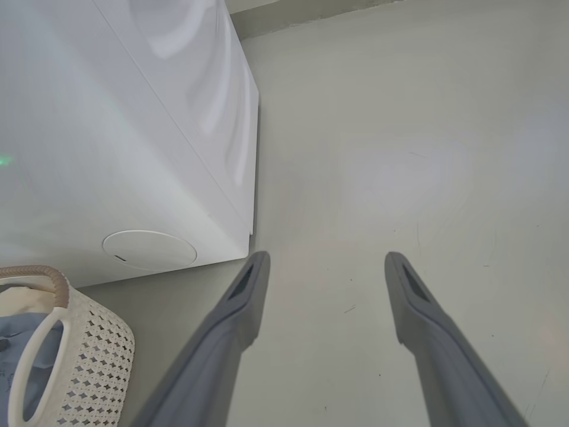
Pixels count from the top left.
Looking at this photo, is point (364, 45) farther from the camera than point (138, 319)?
Yep
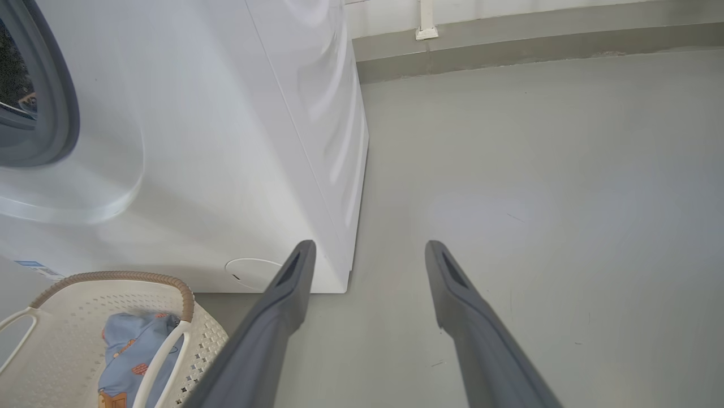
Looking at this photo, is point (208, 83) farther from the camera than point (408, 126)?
Nope
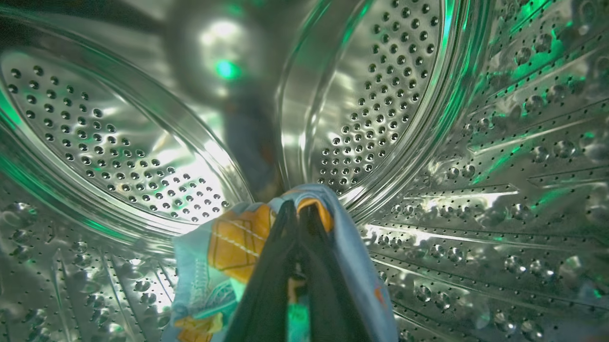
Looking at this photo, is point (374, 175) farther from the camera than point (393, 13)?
Yep
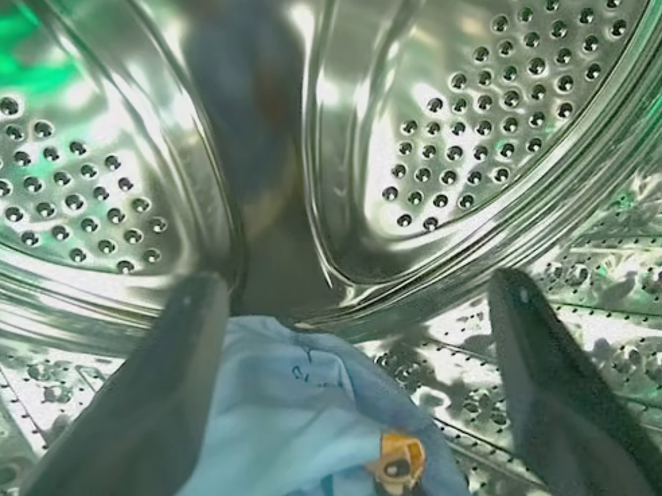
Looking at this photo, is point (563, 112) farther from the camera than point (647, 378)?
Yep
